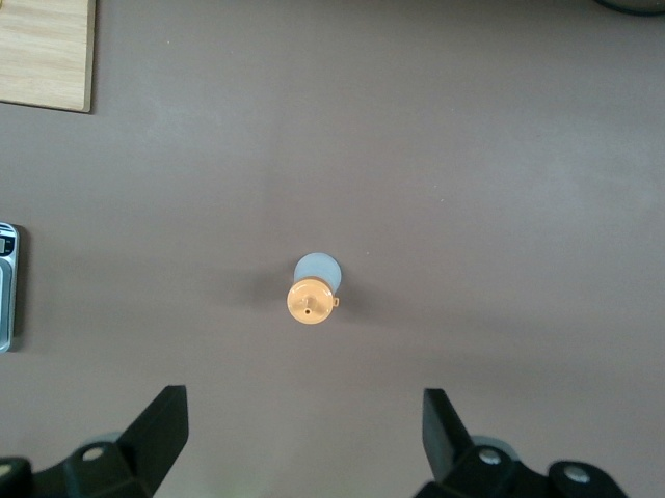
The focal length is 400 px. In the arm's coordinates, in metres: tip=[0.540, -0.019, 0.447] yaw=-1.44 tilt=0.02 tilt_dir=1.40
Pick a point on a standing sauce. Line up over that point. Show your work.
Standing sauce: pixel (313, 294)
Spot straight below the gripper: (331, 258)
Error right in the picture ≈ -0.019 m
Error up in the picture ≈ -0.020 m
Picture right, in the arm's axes = (cos(yaw), sin(yaw)) = (cos(-1.44), sin(-1.44)) = (0.130, -0.991)
Picture up, in the arm's axes = (-sin(yaw), cos(yaw)) = (0.991, 0.130)
Move = error right × picture right + error up × picture up = -0.019 × (0.130, -0.991) + (-0.020) × (0.991, 0.130) = (-0.022, 0.016) m
Goal = tip + move = (0.540, -0.019) + (-0.022, 0.016) = (0.518, -0.003) m
Distance to move = √((-0.022)² + 0.016²) = 0.027 m
Already lined up (within 0.02 m)? 0.027 ≥ 0.02, so no
